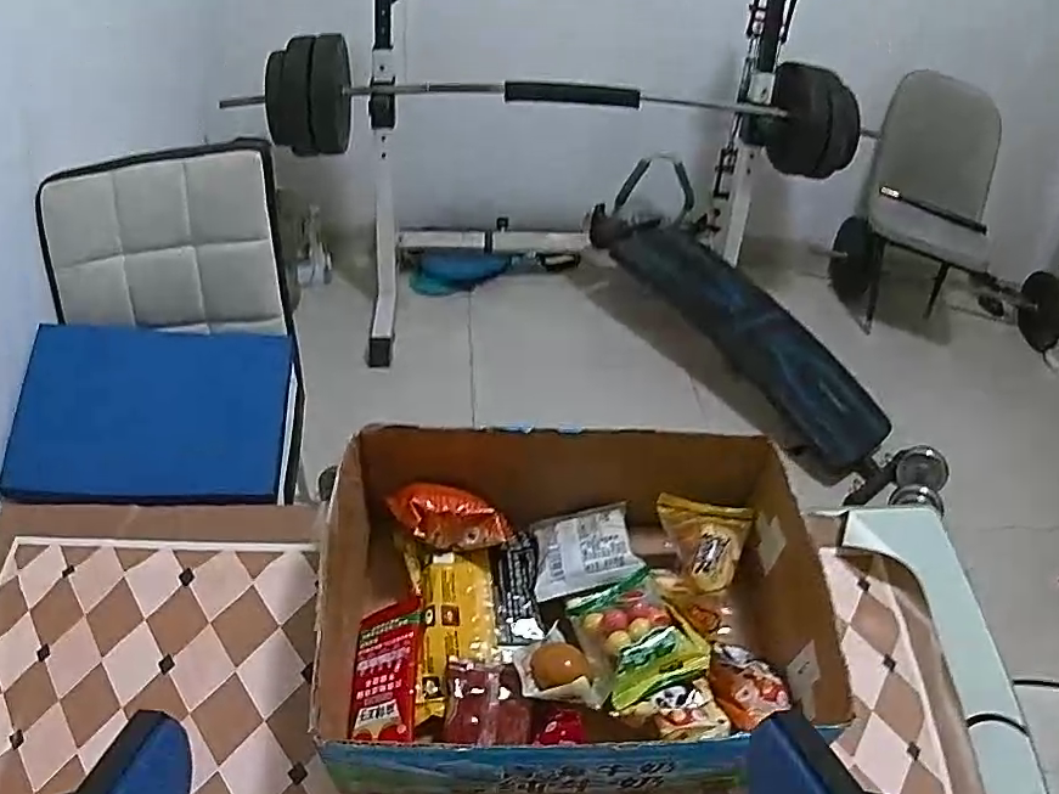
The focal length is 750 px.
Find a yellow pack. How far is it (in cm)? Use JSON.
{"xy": [457, 612], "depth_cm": 53.5}
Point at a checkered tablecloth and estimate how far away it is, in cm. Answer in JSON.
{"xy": [169, 640], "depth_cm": 56.4}
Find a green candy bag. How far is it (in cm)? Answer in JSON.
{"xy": [637, 640], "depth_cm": 49.9}
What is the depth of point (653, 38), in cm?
173.8
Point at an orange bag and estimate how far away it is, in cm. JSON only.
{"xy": [449, 514], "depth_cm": 54.5}
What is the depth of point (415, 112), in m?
1.900
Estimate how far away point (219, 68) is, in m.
1.736
